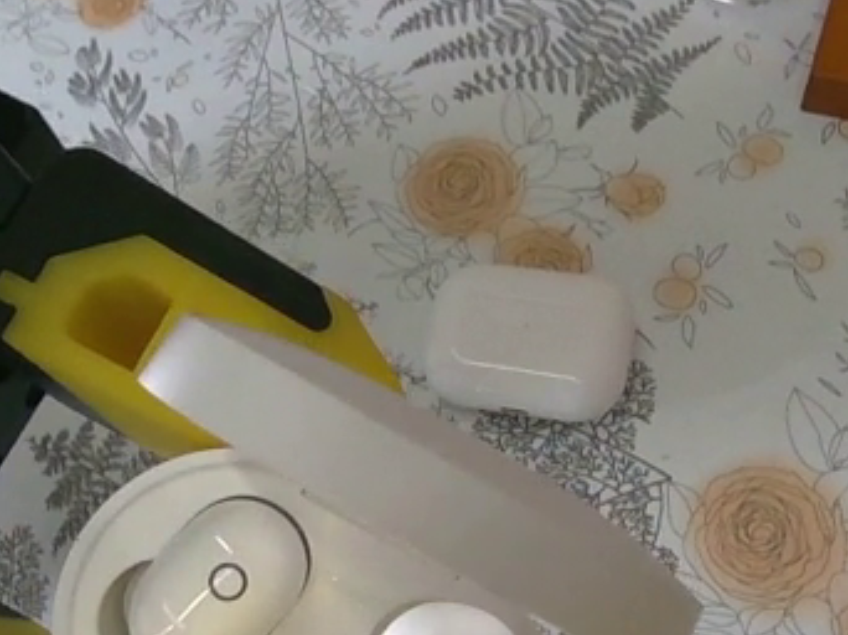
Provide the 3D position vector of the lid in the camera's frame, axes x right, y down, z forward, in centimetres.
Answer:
(-0.2, 1.0, 7.8)
